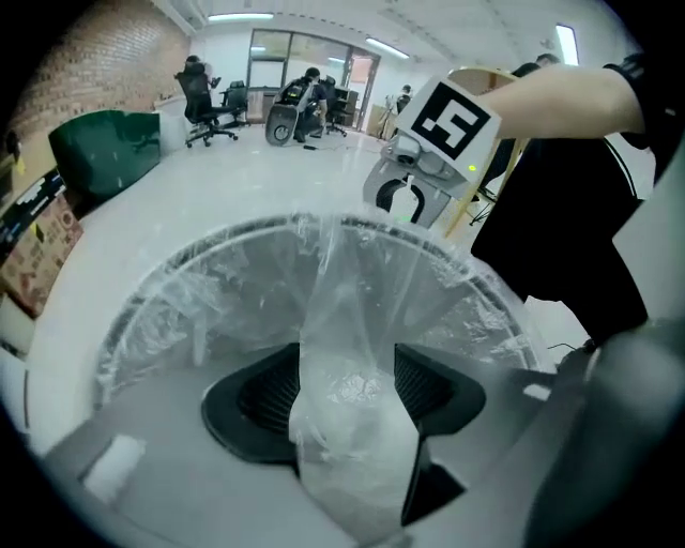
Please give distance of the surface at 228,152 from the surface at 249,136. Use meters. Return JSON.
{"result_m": 0.957}
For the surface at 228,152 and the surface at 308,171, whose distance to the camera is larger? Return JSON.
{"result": "surface at 228,152"}
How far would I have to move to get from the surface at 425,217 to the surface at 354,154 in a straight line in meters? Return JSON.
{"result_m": 1.696}
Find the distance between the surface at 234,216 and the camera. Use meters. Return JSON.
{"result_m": 0.551}
